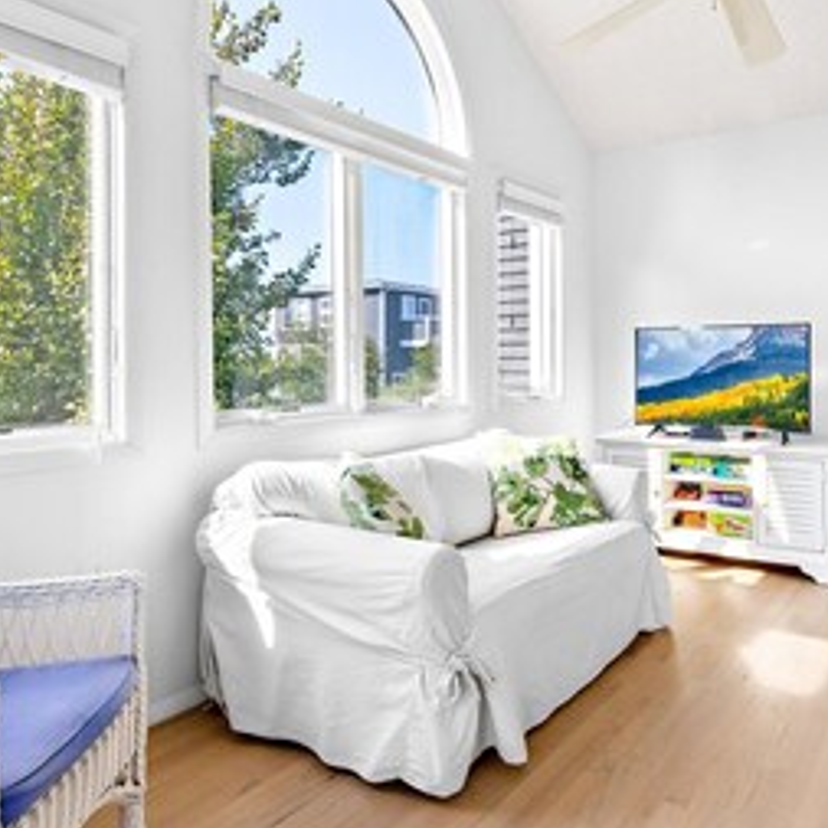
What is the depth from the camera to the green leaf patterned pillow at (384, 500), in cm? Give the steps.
Edge pixels: (347, 517), (425, 517)
Physical span across the line of sight ≈ 26.2 cm
Span in pixels = 425 − 347 = 78 px
Focal length ≈ 810 px
Depth = focal length × physical span ÷ span in pixels = 810 × 26.2 ÷ 78 = 272.1 cm
